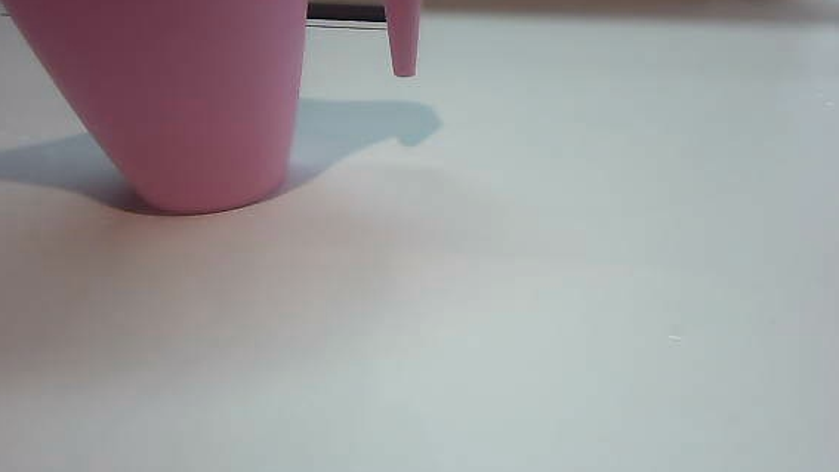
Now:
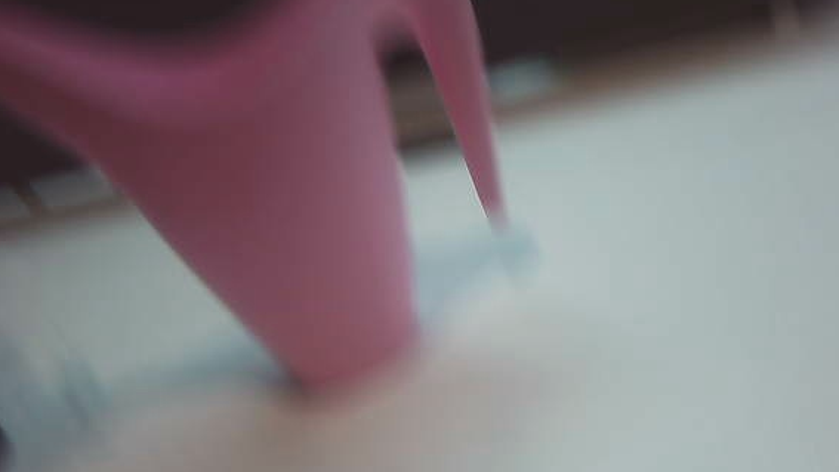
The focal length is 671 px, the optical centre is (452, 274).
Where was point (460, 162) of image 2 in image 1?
[375, 26]
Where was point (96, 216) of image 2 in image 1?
out of view
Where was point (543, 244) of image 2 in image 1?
[446, 125]
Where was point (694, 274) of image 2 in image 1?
[590, 186]
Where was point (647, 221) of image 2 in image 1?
[555, 128]
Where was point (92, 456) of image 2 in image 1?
out of view
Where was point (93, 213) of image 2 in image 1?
out of view
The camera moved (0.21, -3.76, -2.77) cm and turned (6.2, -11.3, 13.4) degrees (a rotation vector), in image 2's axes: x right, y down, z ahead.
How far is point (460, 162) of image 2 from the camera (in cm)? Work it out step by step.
In image 1: (375, 26)
Lens distortion: small
Corrected for the turn = (375, 26) rotated by (-6.2, 11.3, -13.4) degrees = (462, 116)
Parallax in y = 116 - 162 = -46 px
Pixels from centre = 116 - 274 = -158 px
Depth = (focal length · move down - pixels from centre · move ahead) / parallax = (671 · (-3.76) - (-158) · (-2.77)) / (-46) = (-2522.96 - 437.66) / (-46) = -2960.62 / (-46) = 64.4 cm
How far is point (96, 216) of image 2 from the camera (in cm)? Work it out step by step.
In image 1: out of view, so can't triangulate
Estimated depth ≈ 82.5 cm
